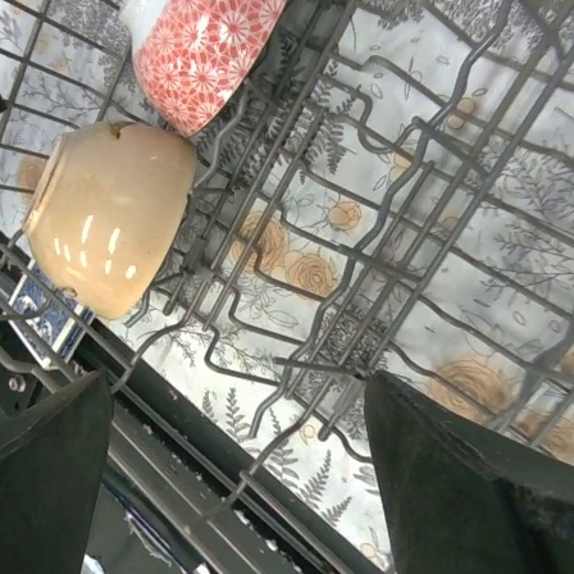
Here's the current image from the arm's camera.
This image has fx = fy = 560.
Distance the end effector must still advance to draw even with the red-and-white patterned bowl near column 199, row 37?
172 millimeters
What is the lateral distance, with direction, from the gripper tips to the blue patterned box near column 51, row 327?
left: 139 millimeters
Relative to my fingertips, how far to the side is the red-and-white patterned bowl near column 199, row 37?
left: 18 millimeters
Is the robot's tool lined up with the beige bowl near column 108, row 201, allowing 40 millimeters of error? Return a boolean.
false
